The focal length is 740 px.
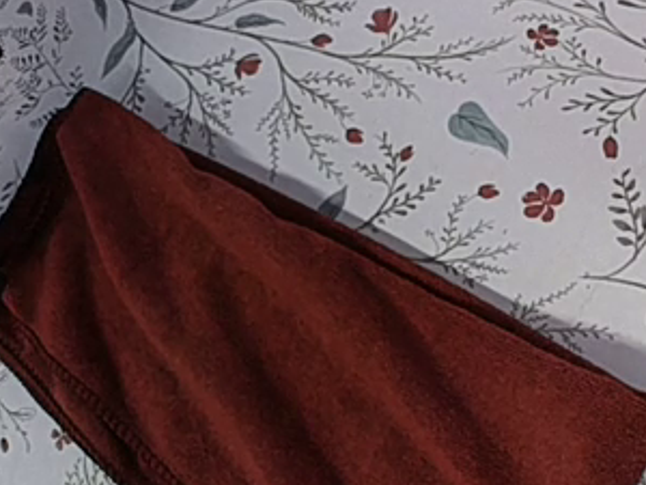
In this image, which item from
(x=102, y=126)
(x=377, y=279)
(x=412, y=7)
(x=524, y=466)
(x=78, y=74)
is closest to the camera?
(x=524, y=466)

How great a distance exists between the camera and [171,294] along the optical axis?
324 millimetres

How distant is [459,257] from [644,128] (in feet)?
0.308

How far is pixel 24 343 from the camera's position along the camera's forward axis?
0.349 meters

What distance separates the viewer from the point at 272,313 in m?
0.303

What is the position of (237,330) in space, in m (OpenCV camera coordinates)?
(-0.036, 0.037, 0.306)

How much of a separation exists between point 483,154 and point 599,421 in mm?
124

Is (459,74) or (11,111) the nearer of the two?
(459,74)

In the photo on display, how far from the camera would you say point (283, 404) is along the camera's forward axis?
0.286m

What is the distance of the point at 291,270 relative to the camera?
30.1 centimetres

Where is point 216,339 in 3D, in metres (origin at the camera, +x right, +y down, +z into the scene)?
(-0.045, 0.041, 0.308)

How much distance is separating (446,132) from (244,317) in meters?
0.118

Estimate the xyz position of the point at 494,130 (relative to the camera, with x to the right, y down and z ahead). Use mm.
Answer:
(73, -48, 305)

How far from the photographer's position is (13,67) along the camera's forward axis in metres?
0.464

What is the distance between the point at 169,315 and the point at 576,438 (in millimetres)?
179

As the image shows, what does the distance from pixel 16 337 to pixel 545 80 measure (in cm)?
28.5

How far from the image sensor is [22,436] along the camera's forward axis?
348 mm

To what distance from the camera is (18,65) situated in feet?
1.514

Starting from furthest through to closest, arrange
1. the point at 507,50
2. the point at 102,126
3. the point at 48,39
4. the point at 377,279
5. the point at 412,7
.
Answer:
the point at 48,39 → the point at 102,126 → the point at 412,7 → the point at 507,50 → the point at 377,279

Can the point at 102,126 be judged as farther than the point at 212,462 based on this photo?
Yes

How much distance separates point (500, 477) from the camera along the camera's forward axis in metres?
0.240

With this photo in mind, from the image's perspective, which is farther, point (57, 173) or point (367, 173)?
point (57, 173)

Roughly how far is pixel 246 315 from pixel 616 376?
15.1 cm
